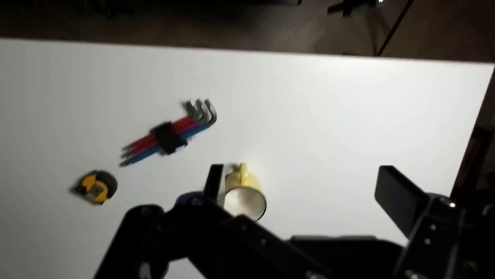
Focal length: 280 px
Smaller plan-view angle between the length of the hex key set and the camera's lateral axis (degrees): 35°
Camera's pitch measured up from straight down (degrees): 21°
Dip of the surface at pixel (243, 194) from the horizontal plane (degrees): 4°
